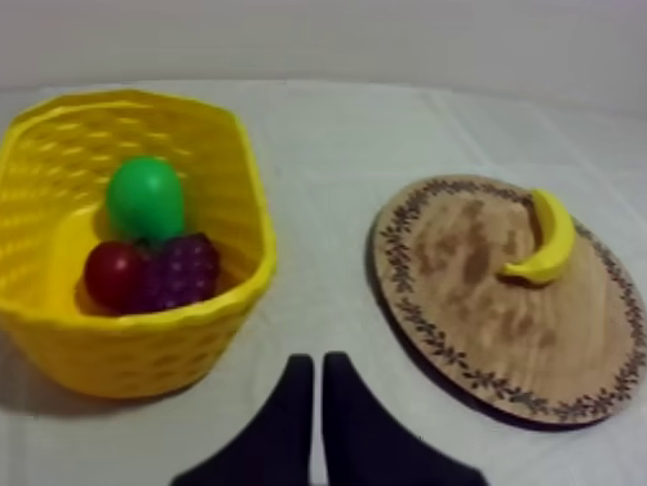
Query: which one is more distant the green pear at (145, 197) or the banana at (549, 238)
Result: The banana
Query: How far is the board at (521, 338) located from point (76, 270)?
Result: Approx. 14.0 inches
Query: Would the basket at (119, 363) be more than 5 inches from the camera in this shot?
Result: Yes
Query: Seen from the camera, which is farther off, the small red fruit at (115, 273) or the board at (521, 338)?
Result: The board
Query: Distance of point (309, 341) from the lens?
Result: Approx. 14.3 inches
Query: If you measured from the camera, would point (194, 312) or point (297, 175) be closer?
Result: Point (194, 312)
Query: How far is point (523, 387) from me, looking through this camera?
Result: Approx. 13.3 inches
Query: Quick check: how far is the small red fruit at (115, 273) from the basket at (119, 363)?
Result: Approx. 3.3 inches
